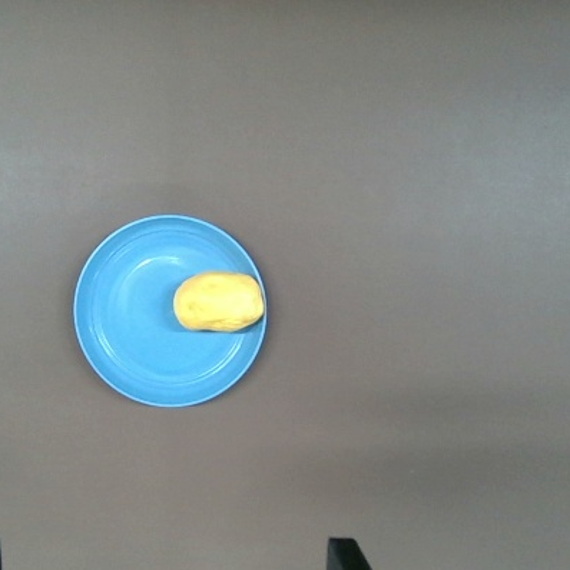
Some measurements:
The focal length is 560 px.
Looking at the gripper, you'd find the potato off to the right in this shot.
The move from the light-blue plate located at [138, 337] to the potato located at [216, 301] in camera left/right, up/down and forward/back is 3.3 inches to the right, 1.4 inches up and 1.8 inches back.
